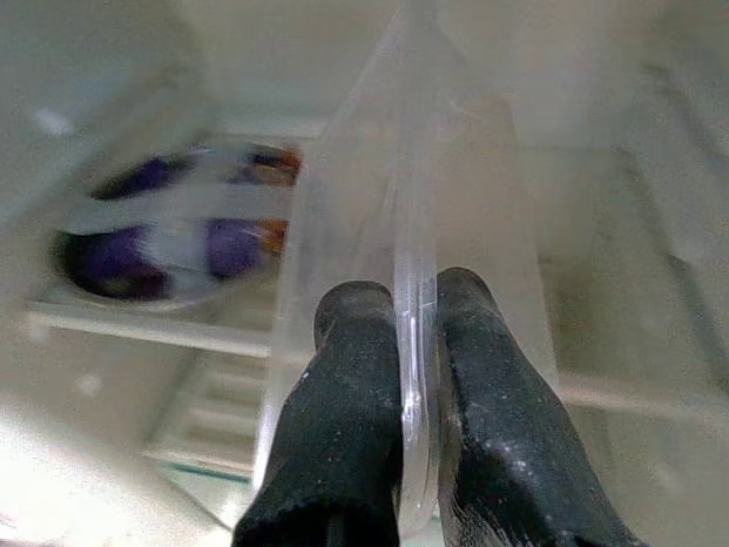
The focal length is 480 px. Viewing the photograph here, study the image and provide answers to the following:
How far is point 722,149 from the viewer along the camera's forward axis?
24.1 cm

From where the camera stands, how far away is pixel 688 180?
26.9cm

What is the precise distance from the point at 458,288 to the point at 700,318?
229 mm

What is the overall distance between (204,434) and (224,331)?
0.17 metres

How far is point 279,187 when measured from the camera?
287 millimetres

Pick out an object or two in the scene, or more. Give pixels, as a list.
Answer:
- clear plastic container (413, 191)

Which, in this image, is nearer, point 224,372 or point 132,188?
point 132,188

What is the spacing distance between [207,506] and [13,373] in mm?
264

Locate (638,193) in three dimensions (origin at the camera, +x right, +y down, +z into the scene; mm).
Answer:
(192, -57, 331)

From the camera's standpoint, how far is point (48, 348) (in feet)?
0.99

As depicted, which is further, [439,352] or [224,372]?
[224,372]

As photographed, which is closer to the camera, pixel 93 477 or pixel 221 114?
pixel 93 477

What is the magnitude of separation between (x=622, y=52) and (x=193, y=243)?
31.5cm

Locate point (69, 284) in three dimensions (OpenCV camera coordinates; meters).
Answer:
(-0.173, 0.006, 0.278)

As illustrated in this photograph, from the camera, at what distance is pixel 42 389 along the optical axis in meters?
0.30

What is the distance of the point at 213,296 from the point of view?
270 millimetres

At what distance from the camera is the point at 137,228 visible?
0.914 feet

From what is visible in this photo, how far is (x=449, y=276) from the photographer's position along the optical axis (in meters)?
0.09
